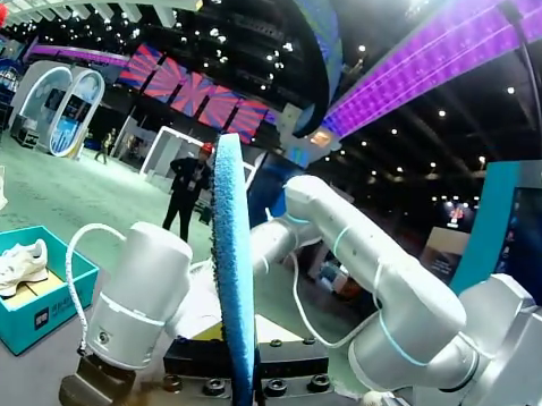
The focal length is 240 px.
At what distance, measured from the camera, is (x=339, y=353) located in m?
2.72

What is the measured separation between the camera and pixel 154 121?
633.6 centimetres

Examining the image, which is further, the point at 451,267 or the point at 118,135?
the point at 118,135

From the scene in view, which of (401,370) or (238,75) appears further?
(238,75)

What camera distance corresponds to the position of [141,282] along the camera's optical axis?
235 millimetres

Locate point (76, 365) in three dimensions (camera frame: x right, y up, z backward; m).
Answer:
(-0.454, -0.366, -0.319)

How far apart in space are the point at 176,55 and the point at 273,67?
3.27m

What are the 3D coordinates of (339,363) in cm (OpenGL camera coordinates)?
(89.8, -196.8, -242.4)

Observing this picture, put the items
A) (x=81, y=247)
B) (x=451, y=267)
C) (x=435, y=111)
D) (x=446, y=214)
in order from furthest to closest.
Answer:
(x=446, y=214)
(x=451, y=267)
(x=435, y=111)
(x=81, y=247)

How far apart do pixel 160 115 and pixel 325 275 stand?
6.64m

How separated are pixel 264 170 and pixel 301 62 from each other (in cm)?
308.8

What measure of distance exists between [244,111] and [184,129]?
181.6cm

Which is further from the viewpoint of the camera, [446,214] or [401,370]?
[446,214]

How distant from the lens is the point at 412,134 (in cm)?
509.1

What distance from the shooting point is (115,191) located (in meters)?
4.51

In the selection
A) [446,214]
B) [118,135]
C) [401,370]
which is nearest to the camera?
[401,370]

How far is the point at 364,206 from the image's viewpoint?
6.61 m

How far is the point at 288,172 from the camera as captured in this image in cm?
666.2

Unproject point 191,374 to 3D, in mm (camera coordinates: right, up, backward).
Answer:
(-28, -60, -66)

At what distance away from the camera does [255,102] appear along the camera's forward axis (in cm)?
663.6

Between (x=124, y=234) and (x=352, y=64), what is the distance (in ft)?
17.23

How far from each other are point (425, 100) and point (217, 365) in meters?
5.51

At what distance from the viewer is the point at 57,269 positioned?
1.779ft
